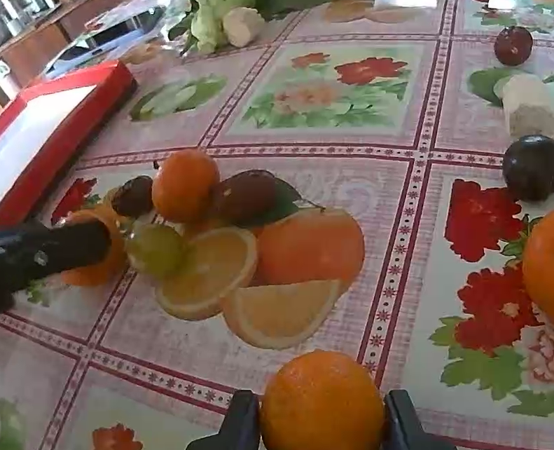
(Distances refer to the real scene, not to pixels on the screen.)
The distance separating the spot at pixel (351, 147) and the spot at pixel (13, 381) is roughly 206 millimetres.
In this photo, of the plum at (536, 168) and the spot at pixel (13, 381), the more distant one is the spot at pixel (13, 381).
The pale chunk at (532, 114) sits 155 millimetres from the camera.
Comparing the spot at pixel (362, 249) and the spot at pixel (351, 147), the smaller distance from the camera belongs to the spot at pixel (362, 249).
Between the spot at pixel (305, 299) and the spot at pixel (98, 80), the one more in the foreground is the spot at pixel (305, 299).
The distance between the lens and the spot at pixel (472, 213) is 155 millimetres.
